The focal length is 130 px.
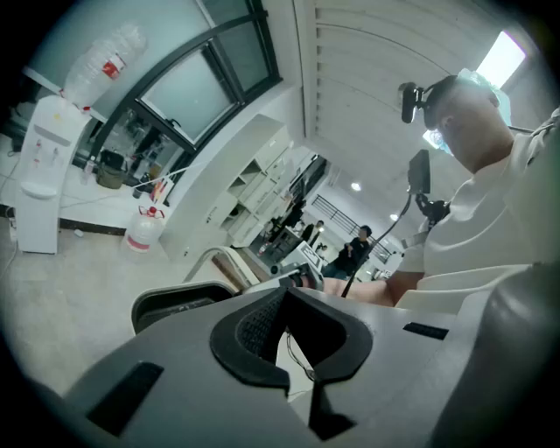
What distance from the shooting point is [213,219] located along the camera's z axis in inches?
51.34

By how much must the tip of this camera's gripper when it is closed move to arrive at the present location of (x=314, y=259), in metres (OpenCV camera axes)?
(0.057, 0.017, 0.143)

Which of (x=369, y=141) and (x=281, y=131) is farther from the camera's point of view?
(x=369, y=141)

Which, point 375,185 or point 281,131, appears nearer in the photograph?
point 281,131

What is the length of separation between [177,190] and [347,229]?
4.545m

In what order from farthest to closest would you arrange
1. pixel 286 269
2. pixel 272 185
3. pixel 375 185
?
1. pixel 375 185
2. pixel 272 185
3. pixel 286 269

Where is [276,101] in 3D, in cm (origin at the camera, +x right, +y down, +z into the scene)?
(-6.3, -153.9, 129.2)

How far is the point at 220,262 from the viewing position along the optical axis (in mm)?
1853

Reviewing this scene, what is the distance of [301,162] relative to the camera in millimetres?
3171

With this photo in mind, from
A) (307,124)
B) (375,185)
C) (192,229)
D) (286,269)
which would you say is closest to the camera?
(286,269)

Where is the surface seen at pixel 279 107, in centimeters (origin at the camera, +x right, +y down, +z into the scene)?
(-3.2, -153.9, 139.9)

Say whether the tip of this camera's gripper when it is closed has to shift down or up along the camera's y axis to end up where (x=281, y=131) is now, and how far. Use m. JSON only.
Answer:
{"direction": "up", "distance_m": 1.012}

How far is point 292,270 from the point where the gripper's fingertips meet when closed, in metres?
0.110

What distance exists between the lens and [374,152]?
1.785 metres

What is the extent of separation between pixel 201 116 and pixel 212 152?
0.445 meters

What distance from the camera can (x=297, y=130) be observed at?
6.829ft

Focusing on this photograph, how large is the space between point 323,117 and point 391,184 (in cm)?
175.3

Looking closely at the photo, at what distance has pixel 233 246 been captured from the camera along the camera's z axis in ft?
6.952

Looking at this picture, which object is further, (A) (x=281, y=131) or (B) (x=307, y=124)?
(B) (x=307, y=124)

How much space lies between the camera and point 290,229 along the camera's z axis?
3109mm

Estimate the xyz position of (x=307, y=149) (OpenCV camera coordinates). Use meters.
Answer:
(0.622, -1.833, 2.938)

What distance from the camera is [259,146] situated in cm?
117.3

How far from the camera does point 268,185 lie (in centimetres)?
142.1

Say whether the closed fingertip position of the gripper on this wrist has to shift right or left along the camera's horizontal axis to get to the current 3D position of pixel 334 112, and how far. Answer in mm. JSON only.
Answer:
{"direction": "right", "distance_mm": 825}

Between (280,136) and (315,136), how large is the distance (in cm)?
168.4

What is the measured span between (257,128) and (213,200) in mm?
898

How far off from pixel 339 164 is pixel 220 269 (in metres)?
3.178
